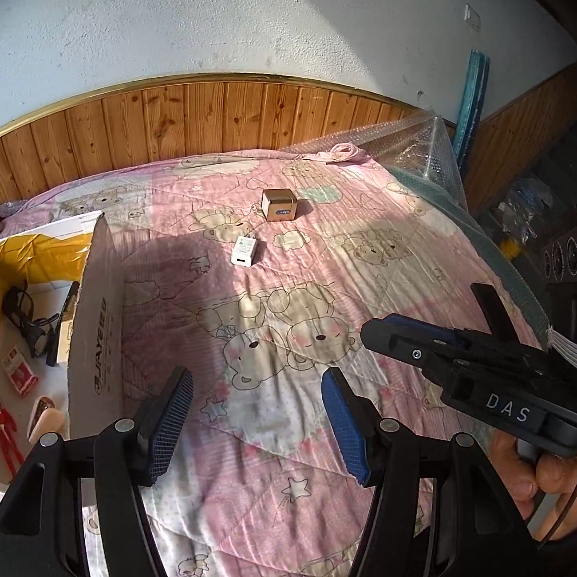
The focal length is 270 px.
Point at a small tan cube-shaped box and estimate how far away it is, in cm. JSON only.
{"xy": [279, 204], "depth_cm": 45.5}
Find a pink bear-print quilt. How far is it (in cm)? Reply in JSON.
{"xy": [302, 289], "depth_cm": 38.8}
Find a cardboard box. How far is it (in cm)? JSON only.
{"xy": [95, 311], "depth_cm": 23.2}
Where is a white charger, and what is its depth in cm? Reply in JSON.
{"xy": [245, 251], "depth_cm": 39.9}
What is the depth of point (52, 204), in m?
0.48
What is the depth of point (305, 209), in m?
0.51
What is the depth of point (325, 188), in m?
0.58
